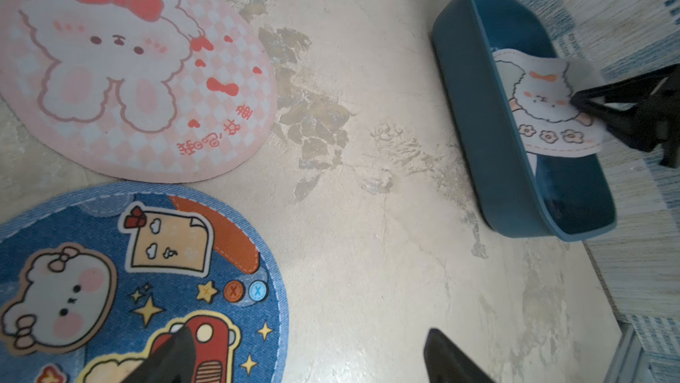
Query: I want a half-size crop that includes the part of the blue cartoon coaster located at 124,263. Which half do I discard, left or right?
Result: Right
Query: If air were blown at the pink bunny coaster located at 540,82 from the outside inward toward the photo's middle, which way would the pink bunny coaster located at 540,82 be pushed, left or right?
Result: Left
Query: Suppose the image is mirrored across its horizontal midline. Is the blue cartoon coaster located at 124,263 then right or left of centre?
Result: Left
